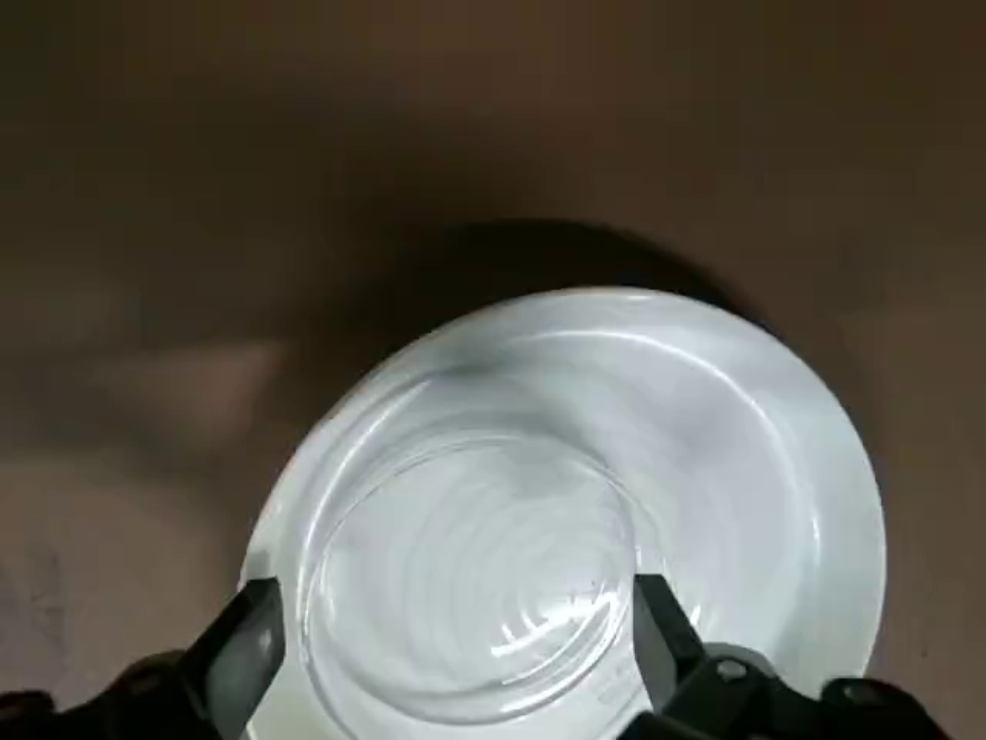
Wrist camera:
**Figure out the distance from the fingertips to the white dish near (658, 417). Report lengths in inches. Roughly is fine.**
3 inches

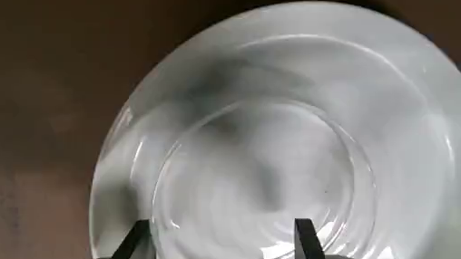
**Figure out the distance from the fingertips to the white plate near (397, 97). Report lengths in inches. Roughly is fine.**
4 inches

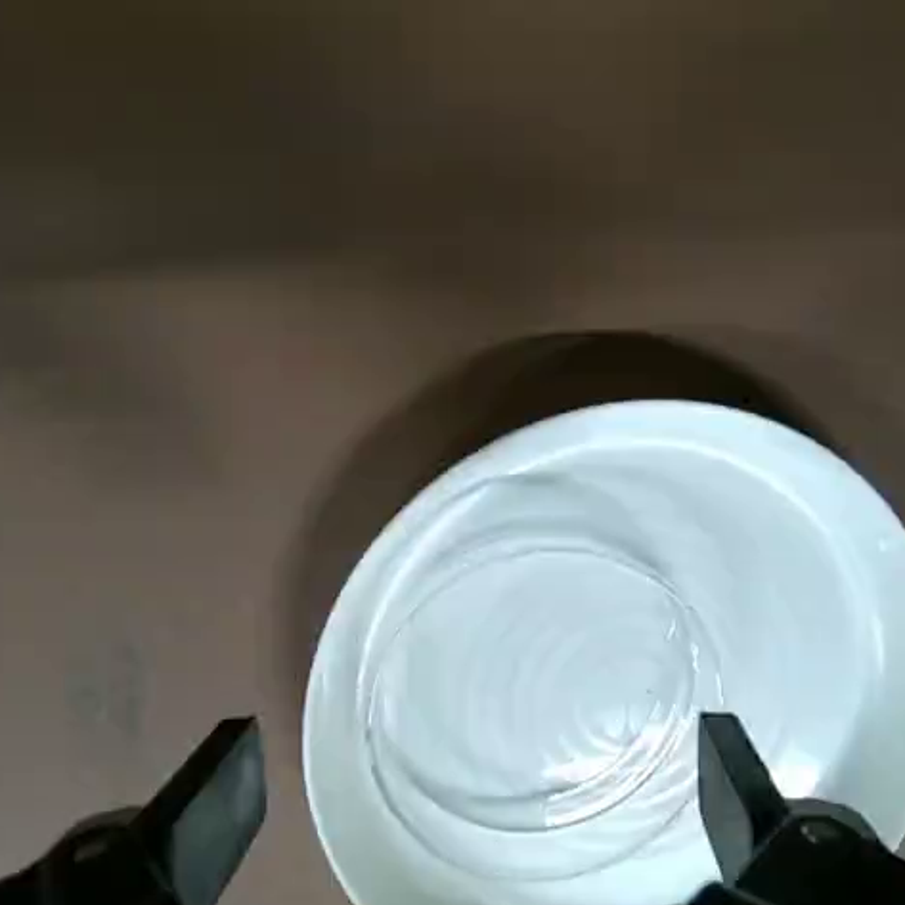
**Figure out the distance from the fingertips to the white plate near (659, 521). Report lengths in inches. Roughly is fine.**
3 inches

